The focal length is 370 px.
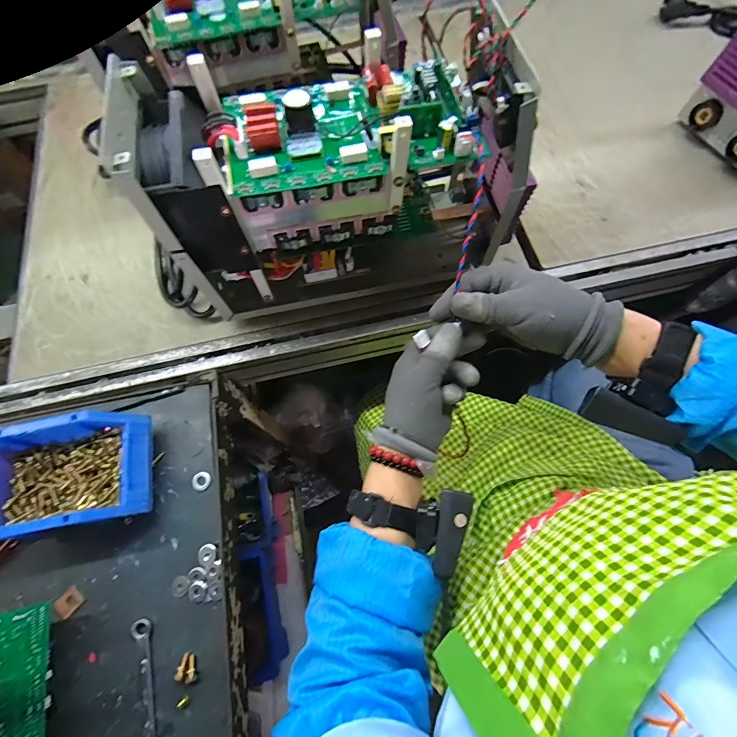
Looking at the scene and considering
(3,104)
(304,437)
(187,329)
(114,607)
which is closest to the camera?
(114,607)

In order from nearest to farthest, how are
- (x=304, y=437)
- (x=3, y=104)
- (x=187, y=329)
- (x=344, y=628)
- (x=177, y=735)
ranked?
1. (x=344, y=628)
2. (x=177, y=735)
3. (x=187, y=329)
4. (x=3, y=104)
5. (x=304, y=437)

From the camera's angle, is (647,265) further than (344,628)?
Yes

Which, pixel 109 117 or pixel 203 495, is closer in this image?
pixel 109 117

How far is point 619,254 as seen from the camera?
1.664 feet

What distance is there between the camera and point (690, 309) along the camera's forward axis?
56.8 cm

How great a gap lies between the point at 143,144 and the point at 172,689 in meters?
0.507

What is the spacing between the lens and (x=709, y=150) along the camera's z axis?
1.813 ft

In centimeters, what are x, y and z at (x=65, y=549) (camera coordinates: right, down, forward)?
(-32.6, 19.4, 39.6)

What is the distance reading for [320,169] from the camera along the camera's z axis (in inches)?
12.84

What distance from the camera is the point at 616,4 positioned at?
26.27 inches

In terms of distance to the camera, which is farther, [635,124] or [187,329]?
[635,124]

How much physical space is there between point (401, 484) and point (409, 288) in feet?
0.854

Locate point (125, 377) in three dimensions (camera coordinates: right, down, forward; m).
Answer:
(-0.313, 0.011, 0.476)

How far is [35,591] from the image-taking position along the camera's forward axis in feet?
1.260

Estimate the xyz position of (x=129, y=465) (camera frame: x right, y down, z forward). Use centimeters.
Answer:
(-25.0, 10.1, 38.6)

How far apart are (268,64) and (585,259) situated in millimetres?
546

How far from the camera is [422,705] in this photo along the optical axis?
0.271 meters

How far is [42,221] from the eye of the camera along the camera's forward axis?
1.873 feet

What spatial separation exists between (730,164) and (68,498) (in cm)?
95.9

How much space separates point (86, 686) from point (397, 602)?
1.043 feet

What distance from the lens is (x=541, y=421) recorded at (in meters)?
0.560

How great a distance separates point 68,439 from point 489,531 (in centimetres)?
47.3
